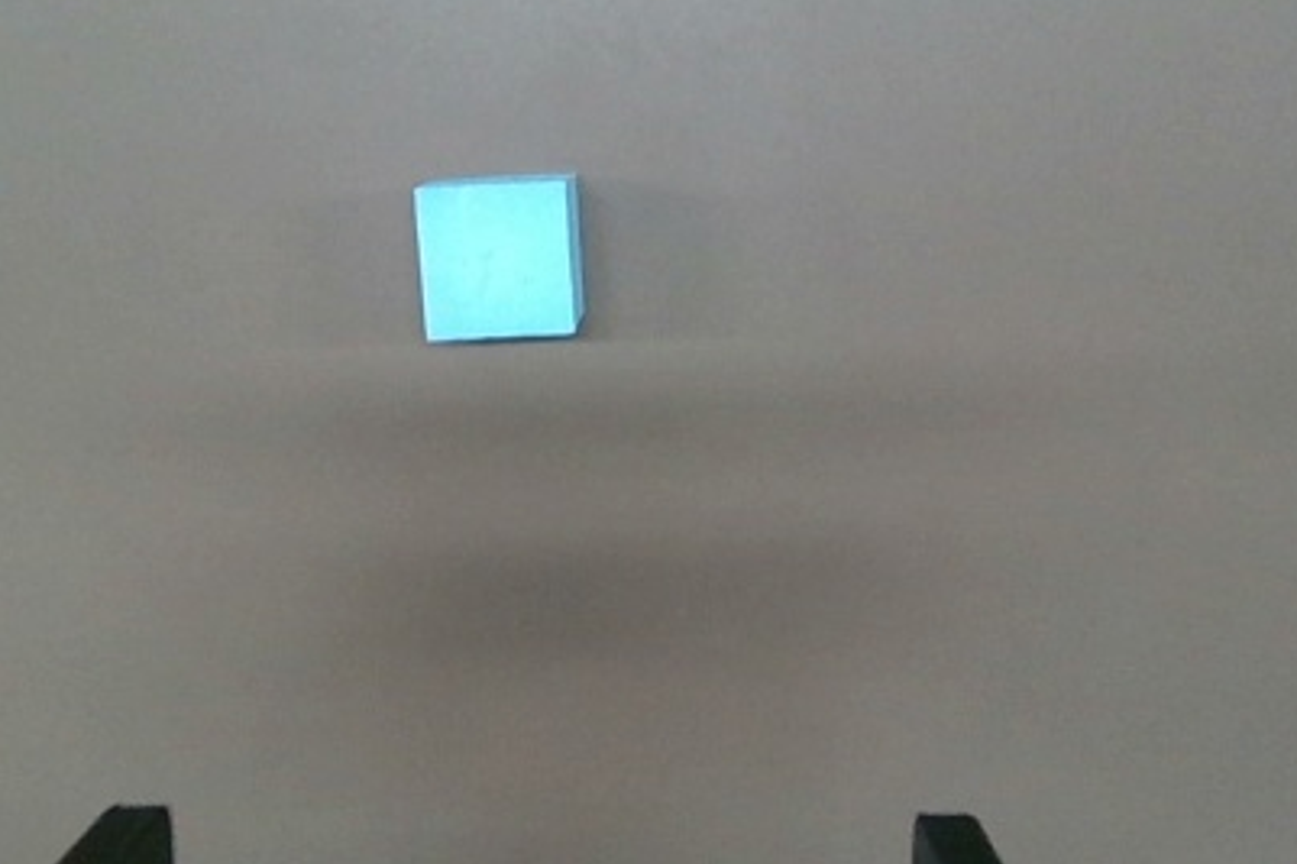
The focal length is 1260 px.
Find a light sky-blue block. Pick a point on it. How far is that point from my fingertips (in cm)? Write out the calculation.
Where the fingertips would meet: at (549, 837), depth ~ 16.4 cm
Light sky-blue block: at (499, 237), depth ~ 49.4 cm
Ahead = object depth - fingertip depth = 49.4 - 16.4 = 33.0 cm
Right of the fingertips ~ -4.0 cm
Down from the fingertips ~ -11.2 cm
Total distance = sqrt(ahead**2 + right**2 + down**2) = sqrt(33.0**2 + (-4.0)**2 + (-11.2)**2) = 35.1 cm
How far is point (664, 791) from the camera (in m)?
0.60
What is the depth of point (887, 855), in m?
0.61
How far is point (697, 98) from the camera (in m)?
0.53
